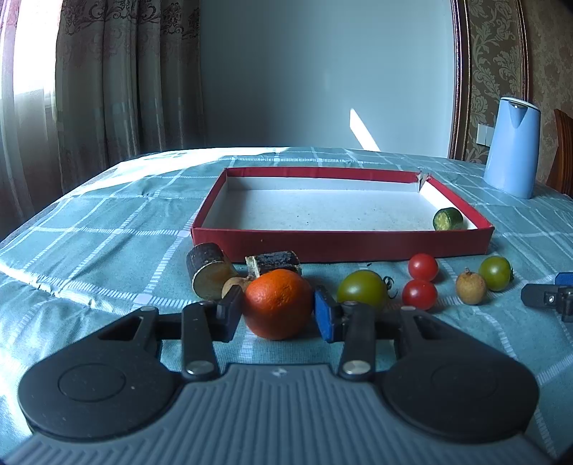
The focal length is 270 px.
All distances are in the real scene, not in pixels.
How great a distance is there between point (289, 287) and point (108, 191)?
425 millimetres

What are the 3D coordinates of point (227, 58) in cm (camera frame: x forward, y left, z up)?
(112.4, 25.9, 84.0)

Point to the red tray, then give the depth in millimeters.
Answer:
(340, 240), 215 millimeters

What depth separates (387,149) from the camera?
1.110m

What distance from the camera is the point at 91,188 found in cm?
42.4

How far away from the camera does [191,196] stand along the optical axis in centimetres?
37.1

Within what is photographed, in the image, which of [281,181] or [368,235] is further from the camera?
[281,181]

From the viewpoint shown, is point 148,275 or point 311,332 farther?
point 148,275

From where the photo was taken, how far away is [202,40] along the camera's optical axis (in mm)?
1103

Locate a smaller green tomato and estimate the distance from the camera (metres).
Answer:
(496, 272), 0.176 metres

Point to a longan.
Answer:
[470, 287]

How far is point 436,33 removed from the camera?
0.790 m

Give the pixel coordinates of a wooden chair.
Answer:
[564, 154]

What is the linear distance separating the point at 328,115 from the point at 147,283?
1.133m

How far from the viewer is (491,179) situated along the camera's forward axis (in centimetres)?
48.9

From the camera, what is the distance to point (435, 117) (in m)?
0.962

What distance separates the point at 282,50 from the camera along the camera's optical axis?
105.0 cm

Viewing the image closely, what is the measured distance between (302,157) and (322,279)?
41.1 centimetres

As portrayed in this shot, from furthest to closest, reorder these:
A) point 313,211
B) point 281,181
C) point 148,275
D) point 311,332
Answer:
1. point 281,181
2. point 313,211
3. point 148,275
4. point 311,332

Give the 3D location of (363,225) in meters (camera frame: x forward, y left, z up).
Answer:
(0.295, -0.096, 0.002)

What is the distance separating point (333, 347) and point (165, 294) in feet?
0.431
